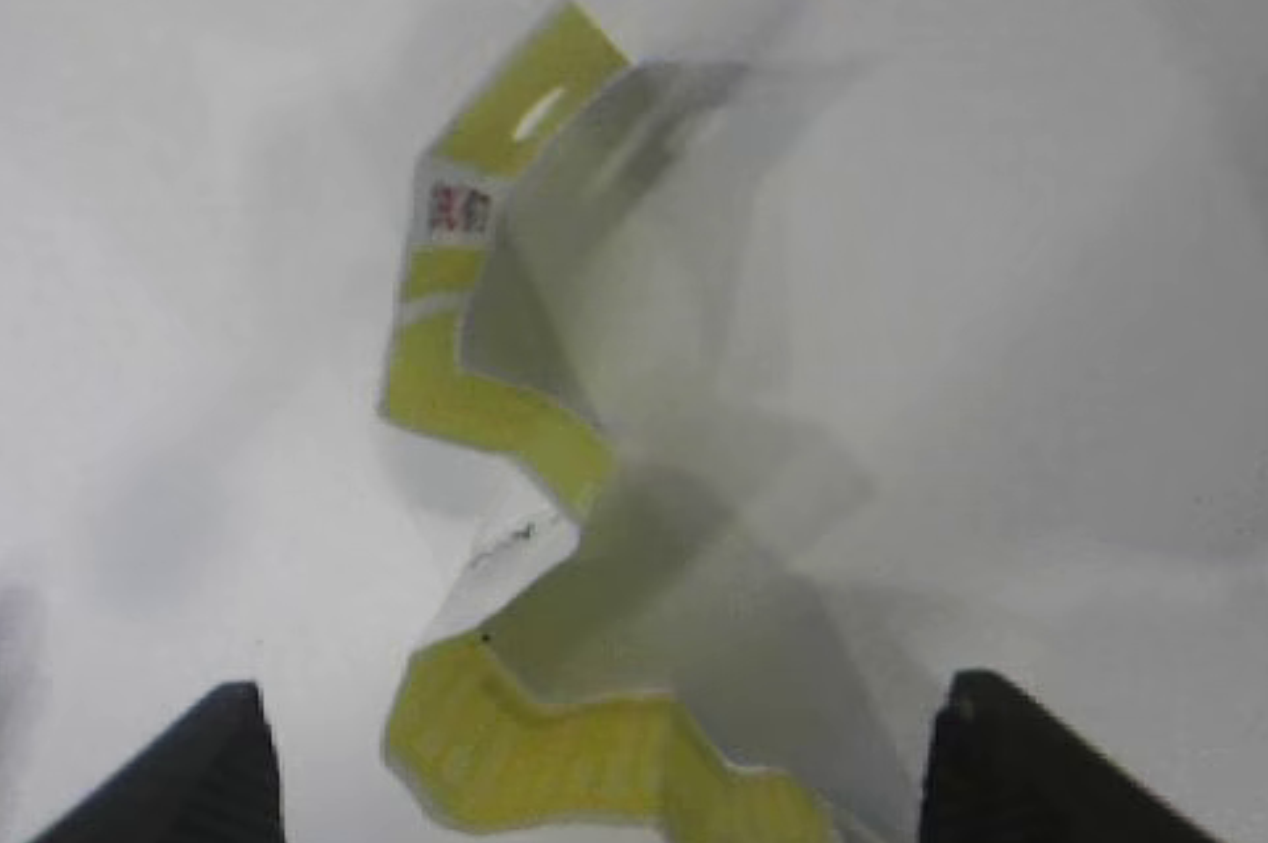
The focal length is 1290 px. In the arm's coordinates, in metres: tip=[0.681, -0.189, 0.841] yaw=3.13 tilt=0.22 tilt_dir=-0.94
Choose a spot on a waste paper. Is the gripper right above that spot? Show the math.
Waste paper: at (602, 575)
Going straight down, the gripper lands at: (631, 559)
Gap right in the image ~ -0.004 m
Gap up in the image ~ -0.002 m
Image right, in the arm's axes = (cos(yaw), sin(yaw)) = (cos(3.13), sin(3.13)) = (-1.000, 0.012)
Image up, in the arm's axes = (-sin(yaw), cos(yaw)) = (-0.012, -1.000)
Move = gap right * image right + gap up * image up = -0.004 * (-1.000, 0.012) + (-0.002) * (-0.012, -1.000) = (0.004, 0.002) m
Target = tip + move = (0.681, -0.189) + (0.004, 0.002) = (0.685, -0.187) m
Length of the move = sqrt(0.004**2 + 0.002**2) = 0.004 m
Lined up (within 0.02 m)? 0.004 < 0.02, so yes
